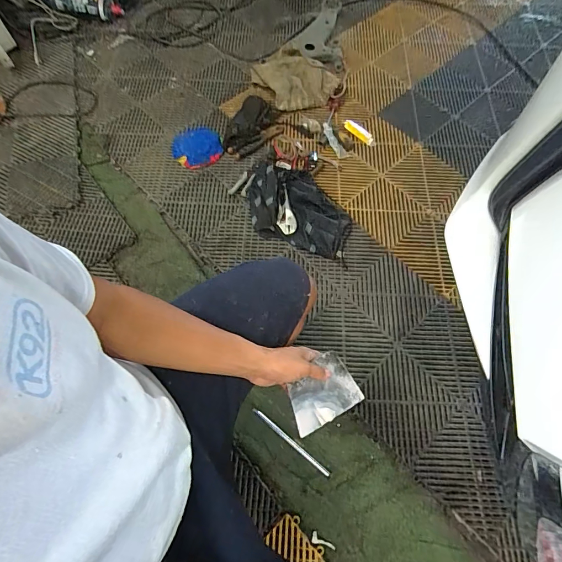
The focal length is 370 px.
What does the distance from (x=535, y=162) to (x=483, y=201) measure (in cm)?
10.4

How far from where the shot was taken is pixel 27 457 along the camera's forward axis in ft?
0.840

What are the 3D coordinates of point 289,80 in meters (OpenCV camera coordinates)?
(0.028, -0.661, 1.213)

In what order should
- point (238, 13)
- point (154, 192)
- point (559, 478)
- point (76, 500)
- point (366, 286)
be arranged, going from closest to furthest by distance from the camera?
point (76, 500), point (559, 478), point (366, 286), point (154, 192), point (238, 13)

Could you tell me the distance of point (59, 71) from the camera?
1308 millimetres

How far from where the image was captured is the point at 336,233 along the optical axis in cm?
104.1

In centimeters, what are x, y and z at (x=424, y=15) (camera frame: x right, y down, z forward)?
(61.0, -112.7, 155.6)

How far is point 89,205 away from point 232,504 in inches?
37.01

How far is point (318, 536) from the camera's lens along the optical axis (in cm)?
77.7

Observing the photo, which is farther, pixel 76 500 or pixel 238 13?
pixel 238 13

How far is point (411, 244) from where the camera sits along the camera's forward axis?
107.6cm

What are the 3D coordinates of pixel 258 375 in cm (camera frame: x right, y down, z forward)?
(-3.4, 14.6, 56.6)

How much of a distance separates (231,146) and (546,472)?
111.4cm

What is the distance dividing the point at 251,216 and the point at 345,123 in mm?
487

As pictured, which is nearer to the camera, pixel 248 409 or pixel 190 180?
pixel 248 409

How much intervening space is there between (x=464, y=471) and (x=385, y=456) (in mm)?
172

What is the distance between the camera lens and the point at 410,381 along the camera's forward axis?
2.988ft

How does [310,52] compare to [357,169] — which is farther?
[310,52]

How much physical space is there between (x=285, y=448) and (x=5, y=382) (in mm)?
707

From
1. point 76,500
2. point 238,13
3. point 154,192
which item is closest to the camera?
point 76,500

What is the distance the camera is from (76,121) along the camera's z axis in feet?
4.036

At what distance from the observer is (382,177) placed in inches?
46.30

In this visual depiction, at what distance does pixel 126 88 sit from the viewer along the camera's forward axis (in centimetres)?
130.3
